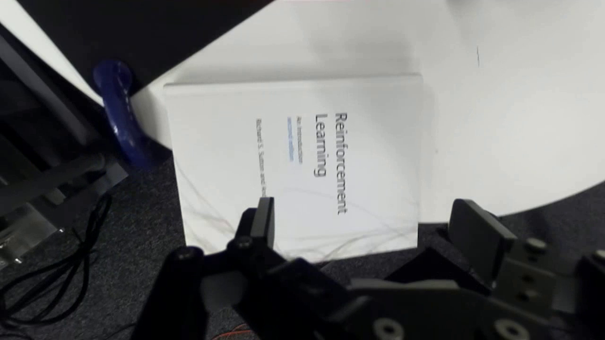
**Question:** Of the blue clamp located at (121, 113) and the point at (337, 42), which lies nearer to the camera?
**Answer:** The blue clamp located at (121, 113)

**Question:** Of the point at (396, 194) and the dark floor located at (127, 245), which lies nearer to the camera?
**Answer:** The point at (396, 194)

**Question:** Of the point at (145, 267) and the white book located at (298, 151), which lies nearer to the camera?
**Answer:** The white book located at (298, 151)

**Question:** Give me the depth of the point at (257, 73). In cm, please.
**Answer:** 31.7cm

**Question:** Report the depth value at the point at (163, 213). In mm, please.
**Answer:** 1048mm

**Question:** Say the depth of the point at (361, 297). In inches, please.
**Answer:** 3.2in

